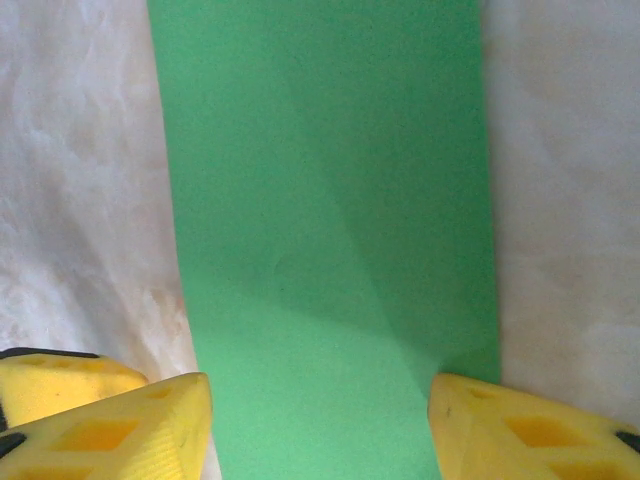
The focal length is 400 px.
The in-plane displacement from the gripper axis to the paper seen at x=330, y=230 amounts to 2mm right and 32mm up.
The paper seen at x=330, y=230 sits 39mm from the gripper's fingertips.
